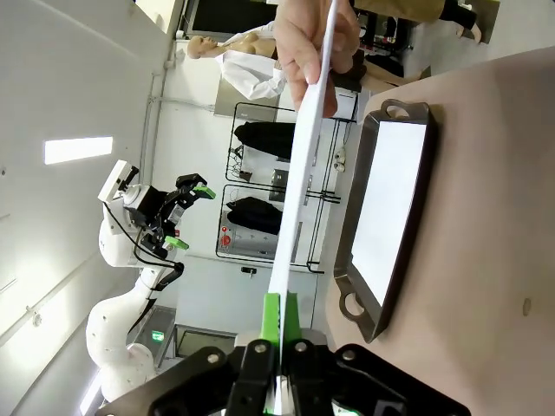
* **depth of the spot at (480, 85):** 29.8 centimeters.
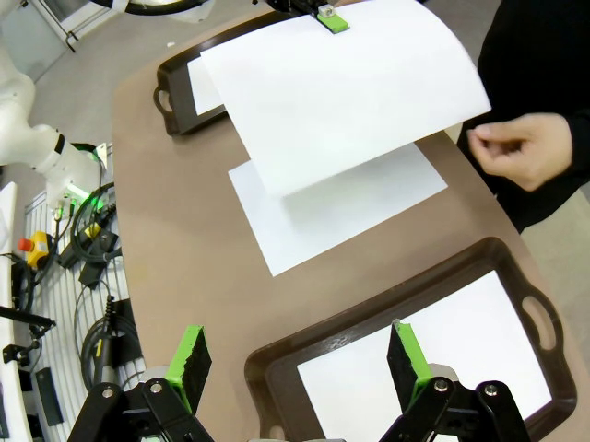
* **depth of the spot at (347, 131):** 34.6 centimeters.
